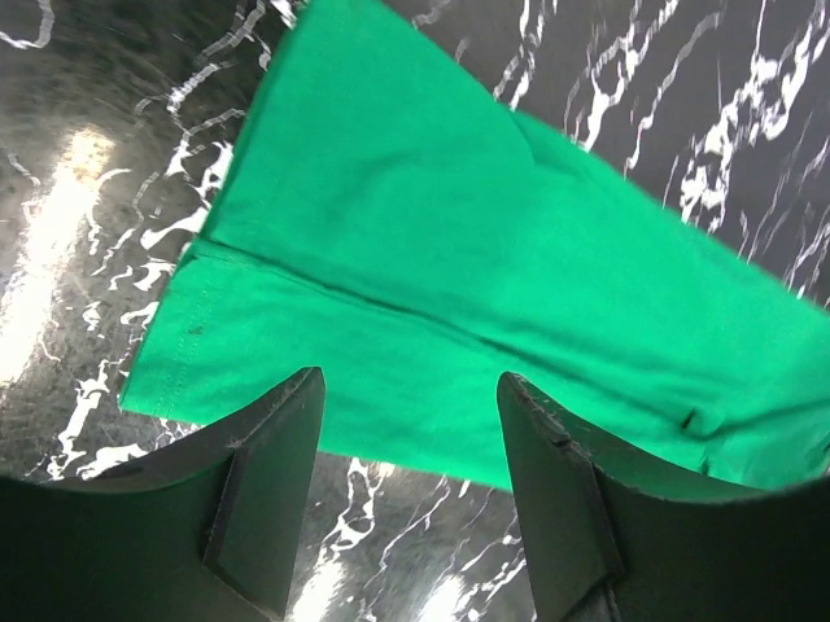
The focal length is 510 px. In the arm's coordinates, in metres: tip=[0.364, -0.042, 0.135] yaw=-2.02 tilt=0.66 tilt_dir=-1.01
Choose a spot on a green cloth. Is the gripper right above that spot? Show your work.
Green cloth: at (407, 239)
Where the gripper would land: (321, 282)
Error right in the image ≈ 0.046 m
Error up in the image ≈ 0.019 m
Image right, in the arm's axes = (cos(yaw), sin(yaw)) = (cos(-2.02), sin(-2.02)) = (-0.434, -0.901)
Image up, in the arm's axes = (-sin(yaw), cos(yaw)) = (0.901, -0.434)
Move = error right × image right + error up × image up = 0.046 × (-0.434, -0.901) + 0.019 × (0.901, -0.434) = (-0.003, -0.050) m
Target = tip + move = (0.364, -0.042) + (-0.003, -0.050) = (0.361, -0.092) m
Distance to move = √((-0.003)² + (-0.050)²) = 0.050 m
Lined up (within 0.02 m)? 0.050 ≥ 0.02, so no
